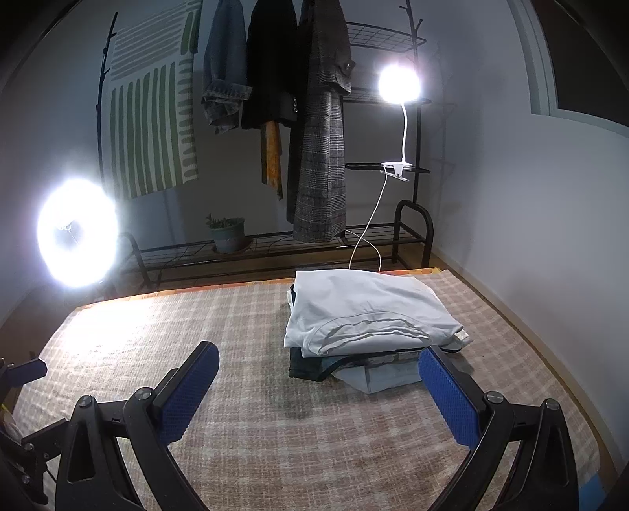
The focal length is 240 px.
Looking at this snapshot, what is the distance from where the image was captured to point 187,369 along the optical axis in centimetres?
7.5

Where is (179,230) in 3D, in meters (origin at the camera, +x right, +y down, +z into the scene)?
(-0.882, -0.243, 1.393)

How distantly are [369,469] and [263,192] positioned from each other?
4.643 feet

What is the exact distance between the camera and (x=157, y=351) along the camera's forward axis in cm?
33.7

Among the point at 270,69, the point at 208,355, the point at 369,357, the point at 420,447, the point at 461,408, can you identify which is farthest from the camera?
the point at 270,69

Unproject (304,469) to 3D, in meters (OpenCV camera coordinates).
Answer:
(-0.010, 0.214, 0.187)

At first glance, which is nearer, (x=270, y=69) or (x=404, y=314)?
(x=404, y=314)

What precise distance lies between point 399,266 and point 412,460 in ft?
3.747

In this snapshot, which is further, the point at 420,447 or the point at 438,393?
the point at 420,447

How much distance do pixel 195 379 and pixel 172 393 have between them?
1.5 centimetres

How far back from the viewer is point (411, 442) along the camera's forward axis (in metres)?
0.204

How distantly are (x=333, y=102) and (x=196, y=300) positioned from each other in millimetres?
677

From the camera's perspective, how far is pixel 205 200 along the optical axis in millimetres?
1339

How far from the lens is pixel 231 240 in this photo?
0.933 metres

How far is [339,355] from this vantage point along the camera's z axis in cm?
29.5

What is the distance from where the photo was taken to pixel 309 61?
0.529 meters

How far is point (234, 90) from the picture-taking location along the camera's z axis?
0.513m
